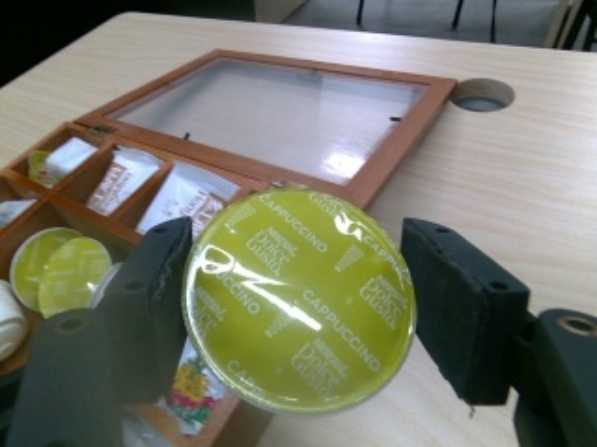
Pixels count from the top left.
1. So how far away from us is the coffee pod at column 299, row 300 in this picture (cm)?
8.3 centimetres.
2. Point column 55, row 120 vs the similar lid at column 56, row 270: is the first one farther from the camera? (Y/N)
Y.
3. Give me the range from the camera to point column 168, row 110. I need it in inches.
14.4 inches.
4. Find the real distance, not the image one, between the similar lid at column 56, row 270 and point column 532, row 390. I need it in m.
0.243 metres.
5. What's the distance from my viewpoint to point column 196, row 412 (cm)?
16.0 centimetres.
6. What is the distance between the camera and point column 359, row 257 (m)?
0.088 metres.
